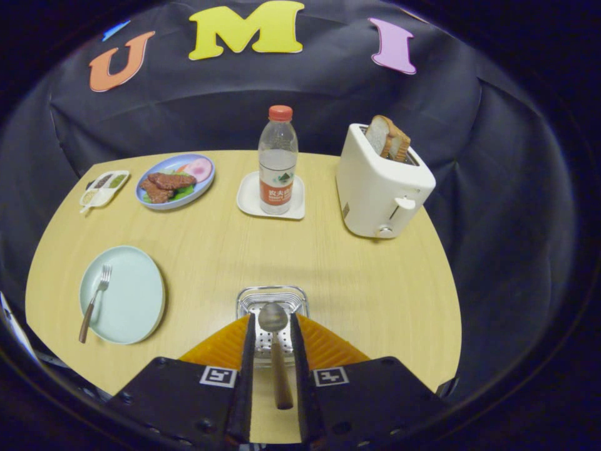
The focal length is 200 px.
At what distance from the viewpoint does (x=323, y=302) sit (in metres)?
0.291

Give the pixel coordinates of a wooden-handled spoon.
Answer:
(275, 351)

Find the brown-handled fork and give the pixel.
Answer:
(89,309)

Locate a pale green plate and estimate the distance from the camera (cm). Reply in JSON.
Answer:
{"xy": [132, 301], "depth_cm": 22.3}

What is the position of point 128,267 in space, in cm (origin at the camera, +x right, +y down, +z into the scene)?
(-31.0, 8.6, 26.0)

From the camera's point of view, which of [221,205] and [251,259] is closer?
[251,259]

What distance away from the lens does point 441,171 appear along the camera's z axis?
64.4 centimetres

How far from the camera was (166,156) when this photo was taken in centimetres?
51.1

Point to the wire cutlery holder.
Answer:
(272, 297)

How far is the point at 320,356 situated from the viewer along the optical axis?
0.080 metres

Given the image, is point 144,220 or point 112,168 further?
point 112,168

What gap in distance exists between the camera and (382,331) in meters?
0.265

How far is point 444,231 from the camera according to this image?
71.8 centimetres

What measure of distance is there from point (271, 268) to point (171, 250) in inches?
7.43

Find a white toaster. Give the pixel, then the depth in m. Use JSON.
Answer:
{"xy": [380, 188], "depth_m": 0.277}

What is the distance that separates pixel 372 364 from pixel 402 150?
342mm

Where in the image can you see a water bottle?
(277, 160)

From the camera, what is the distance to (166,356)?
18.6 centimetres

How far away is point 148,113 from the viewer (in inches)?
16.89

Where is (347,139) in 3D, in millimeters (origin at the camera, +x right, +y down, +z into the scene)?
(104, -209, 386)

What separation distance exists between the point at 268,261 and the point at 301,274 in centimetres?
6.1

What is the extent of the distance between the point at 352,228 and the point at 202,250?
27.7 cm

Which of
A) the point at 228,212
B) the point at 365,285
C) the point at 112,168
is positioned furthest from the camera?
the point at 112,168
